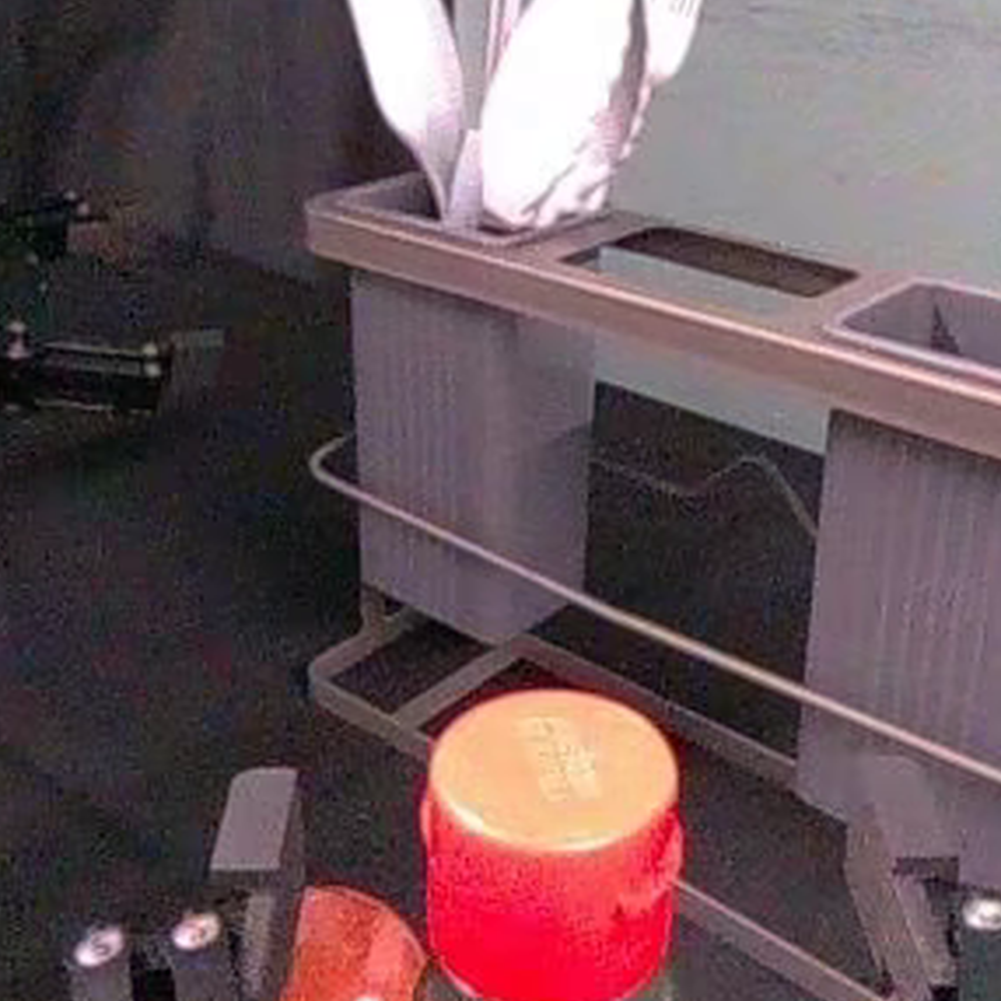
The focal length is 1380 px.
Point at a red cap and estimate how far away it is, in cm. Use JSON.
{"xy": [547, 813], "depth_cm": 15.5}
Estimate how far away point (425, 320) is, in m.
0.377
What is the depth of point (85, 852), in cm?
37.4
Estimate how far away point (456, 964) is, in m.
0.162
